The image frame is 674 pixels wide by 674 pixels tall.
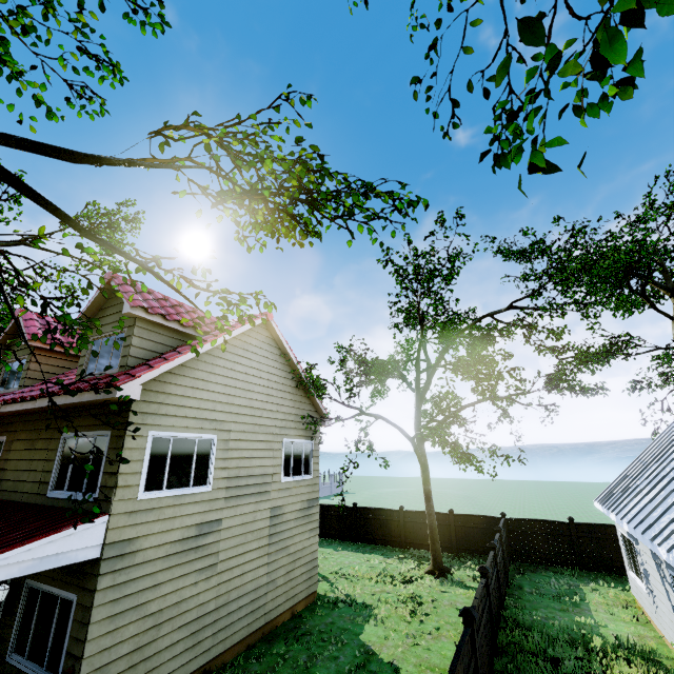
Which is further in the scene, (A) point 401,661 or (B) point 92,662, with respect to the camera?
(A) point 401,661

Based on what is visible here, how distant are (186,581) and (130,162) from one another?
866 cm

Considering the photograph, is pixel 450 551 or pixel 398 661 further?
pixel 450 551

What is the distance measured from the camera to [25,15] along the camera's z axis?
19.2 feet

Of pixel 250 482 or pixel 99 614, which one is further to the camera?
pixel 250 482

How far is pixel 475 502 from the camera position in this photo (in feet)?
119

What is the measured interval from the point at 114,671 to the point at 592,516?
35843 mm

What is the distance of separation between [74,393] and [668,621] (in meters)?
14.7

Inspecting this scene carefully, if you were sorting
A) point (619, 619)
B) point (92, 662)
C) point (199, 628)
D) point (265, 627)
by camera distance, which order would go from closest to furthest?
1. point (92, 662)
2. point (199, 628)
3. point (265, 627)
4. point (619, 619)

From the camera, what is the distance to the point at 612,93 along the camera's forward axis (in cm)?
270

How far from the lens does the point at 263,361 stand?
37.5 feet

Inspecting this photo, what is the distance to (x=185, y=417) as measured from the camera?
27.7 ft

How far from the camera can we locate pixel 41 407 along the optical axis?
26.8 feet

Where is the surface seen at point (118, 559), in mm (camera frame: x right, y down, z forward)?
(-4286, 4368, 6609)

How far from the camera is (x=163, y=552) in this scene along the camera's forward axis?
7414mm

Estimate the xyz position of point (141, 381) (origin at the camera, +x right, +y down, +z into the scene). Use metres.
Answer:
(-4.23, 0.97, 7.29)

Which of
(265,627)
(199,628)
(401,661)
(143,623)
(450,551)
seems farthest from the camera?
(450,551)

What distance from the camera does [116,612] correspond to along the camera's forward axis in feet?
21.1

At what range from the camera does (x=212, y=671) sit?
8023 mm

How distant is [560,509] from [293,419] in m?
33.9

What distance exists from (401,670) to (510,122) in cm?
1113

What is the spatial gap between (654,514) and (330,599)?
33.3 feet

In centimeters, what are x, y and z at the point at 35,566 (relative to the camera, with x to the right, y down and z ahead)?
(-496, 376, 554)
